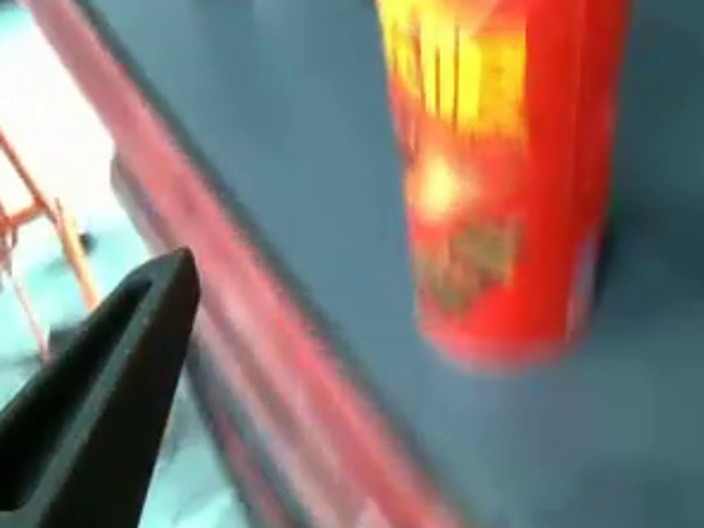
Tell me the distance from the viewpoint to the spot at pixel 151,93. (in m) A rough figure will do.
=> 0.41 m
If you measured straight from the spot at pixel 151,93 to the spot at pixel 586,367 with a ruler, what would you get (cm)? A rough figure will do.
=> 26 cm
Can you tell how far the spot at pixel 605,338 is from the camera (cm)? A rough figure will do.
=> 28 cm
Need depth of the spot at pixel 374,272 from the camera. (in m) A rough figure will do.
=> 0.32 m
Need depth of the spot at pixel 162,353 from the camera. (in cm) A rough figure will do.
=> 11 cm
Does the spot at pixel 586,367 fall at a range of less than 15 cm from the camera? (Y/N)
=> N
